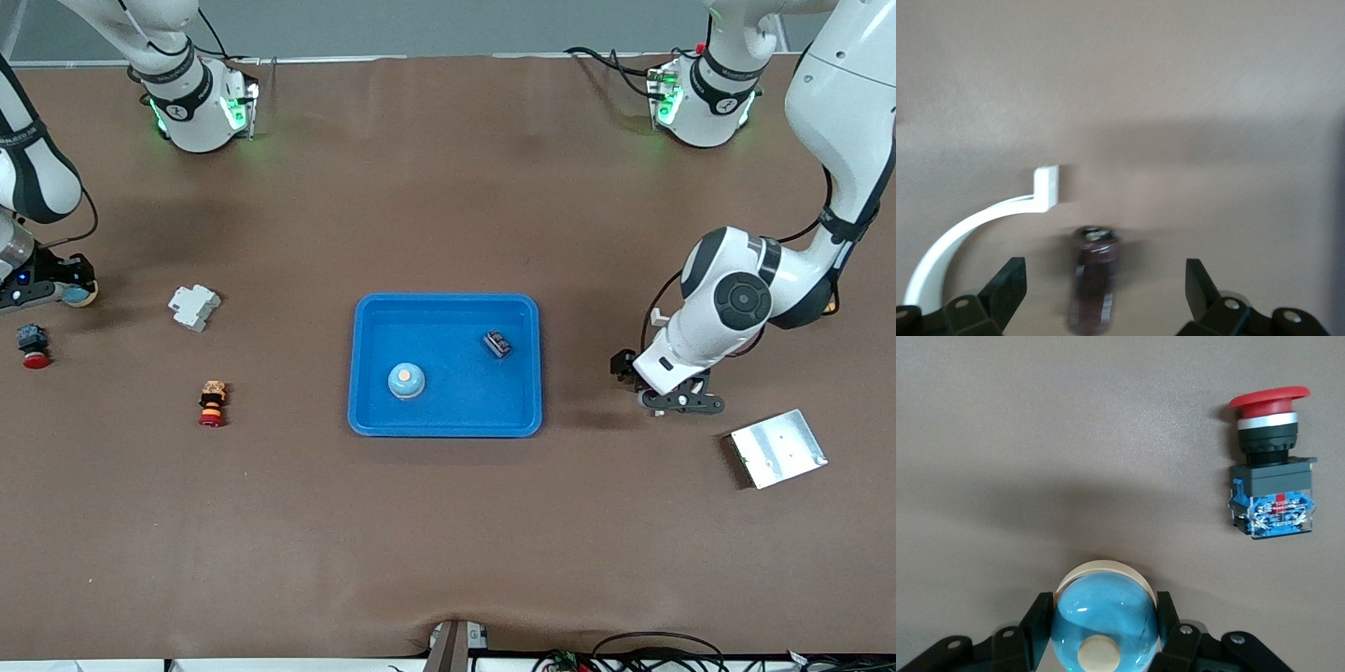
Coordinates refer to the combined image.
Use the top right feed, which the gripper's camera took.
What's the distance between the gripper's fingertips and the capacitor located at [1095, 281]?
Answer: 0.8 cm
